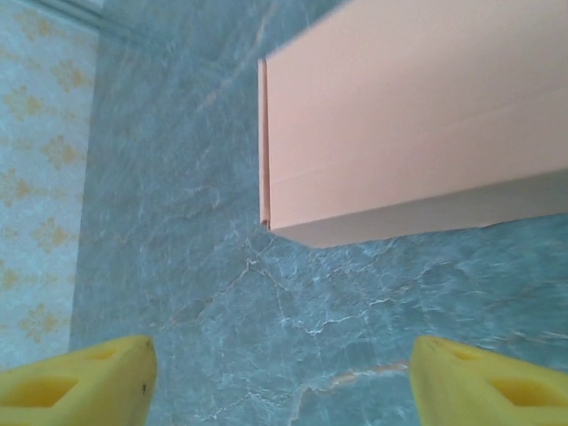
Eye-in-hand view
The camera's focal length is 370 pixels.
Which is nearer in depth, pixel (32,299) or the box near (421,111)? The box near (421,111)
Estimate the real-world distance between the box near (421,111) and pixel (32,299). ~25.0 inches
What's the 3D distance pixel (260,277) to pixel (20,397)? ~7.8 inches
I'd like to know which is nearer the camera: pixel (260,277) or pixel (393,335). Pixel (393,335)
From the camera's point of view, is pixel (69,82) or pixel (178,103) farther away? Pixel (69,82)
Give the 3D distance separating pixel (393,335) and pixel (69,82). ~27.1 inches
